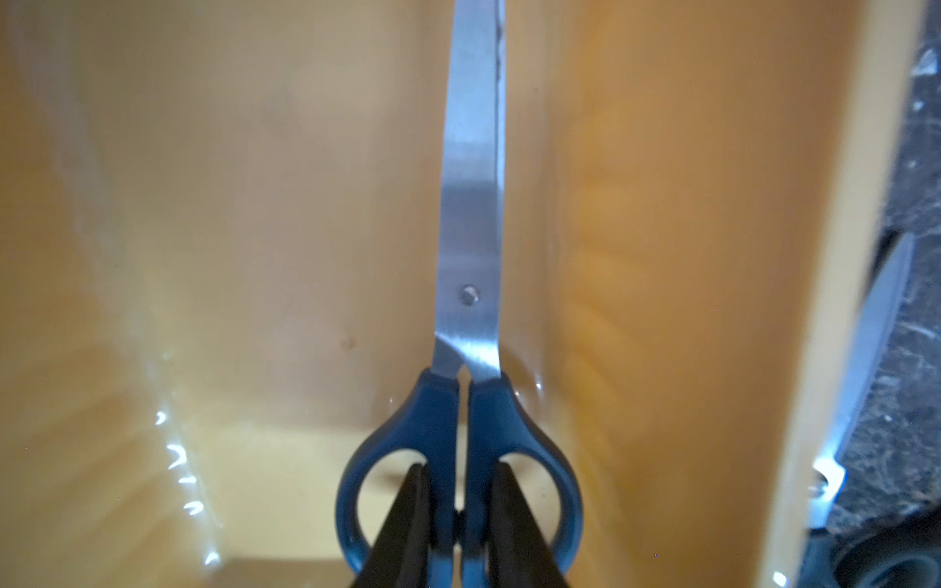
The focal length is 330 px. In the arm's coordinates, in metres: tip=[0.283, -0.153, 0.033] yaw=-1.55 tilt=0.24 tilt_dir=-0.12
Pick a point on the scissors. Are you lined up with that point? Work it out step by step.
Scissors: at (419, 427)
Going straight down, the gripper lands at: (460, 478)
Error right in the image ~ -0.011 m
Error up in the image ~ 0.020 m
Image right, in the arm's axes = (cos(yaw), sin(yaw)) = (cos(-1.55), sin(-1.55)) = (0.021, -1.000)
Image up, in the arm's axes = (-sin(yaw), cos(yaw)) = (1.000, 0.021)
Move = error right * image right + error up * image up = -0.011 * (0.021, -1.000) + 0.020 * (1.000, 0.021) = (0.020, 0.011) m
New position = tip + move = (0.283, -0.153) + (0.020, 0.011) = (0.303, -0.142) m
Length of the move = sqrt(0.020**2 + 0.011**2) = 0.023 m
Lined up (within 0.02 m)? 0.023 >= 0.02, so no
